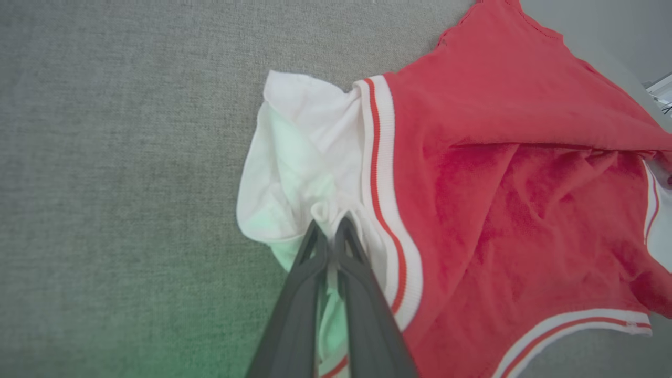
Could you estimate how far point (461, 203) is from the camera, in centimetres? Approx. 12.8 centimetres
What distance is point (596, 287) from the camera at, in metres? Approx. 0.146 metres
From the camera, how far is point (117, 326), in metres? Approx. 0.084 metres
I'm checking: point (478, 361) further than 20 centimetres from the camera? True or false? False
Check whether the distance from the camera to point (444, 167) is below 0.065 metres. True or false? False
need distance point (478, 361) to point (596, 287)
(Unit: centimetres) Approx. 9.9 centimetres
